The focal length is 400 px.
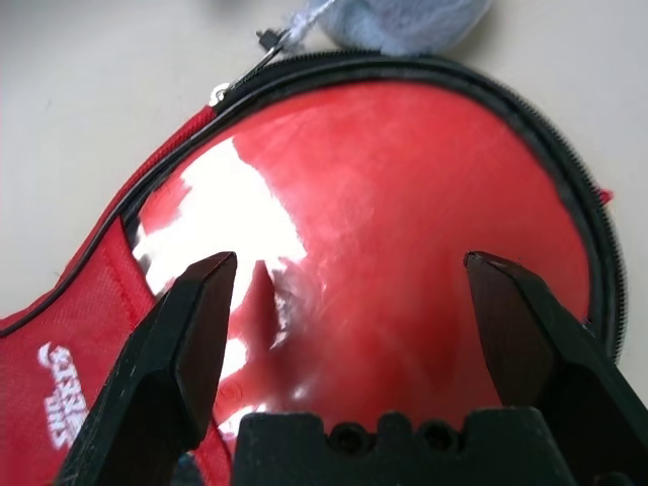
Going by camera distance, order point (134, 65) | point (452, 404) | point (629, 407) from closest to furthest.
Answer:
point (629, 407)
point (452, 404)
point (134, 65)

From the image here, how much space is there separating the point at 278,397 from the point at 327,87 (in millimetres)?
116

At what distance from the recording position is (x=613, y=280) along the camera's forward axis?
0.452 feet

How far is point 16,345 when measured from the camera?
14.1cm

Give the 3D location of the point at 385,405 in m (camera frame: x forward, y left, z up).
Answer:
(0.130, -0.022, -0.053)

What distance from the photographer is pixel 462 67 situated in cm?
15.2

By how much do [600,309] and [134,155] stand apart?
0.188m

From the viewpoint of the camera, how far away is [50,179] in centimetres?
17.0

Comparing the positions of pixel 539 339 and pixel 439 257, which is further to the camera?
pixel 439 257

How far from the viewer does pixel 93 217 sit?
0.165 metres

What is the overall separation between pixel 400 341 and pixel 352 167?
64 mm

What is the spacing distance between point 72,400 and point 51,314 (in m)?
0.032

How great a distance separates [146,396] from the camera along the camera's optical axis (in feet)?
0.231

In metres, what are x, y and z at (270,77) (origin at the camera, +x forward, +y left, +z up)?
(0.149, 0.018, 0.062)

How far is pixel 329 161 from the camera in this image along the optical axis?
5.82 inches

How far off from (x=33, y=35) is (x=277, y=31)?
11.4cm

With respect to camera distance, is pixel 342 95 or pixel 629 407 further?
pixel 342 95

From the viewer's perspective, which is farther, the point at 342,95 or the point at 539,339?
the point at 342,95

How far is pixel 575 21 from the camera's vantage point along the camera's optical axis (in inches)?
6.41

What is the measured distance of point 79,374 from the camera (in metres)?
0.134

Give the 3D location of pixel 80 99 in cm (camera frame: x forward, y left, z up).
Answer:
(17.5, 10.5, 6.3)

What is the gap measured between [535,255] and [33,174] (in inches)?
8.03

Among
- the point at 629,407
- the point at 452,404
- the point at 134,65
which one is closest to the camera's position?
the point at 629,407
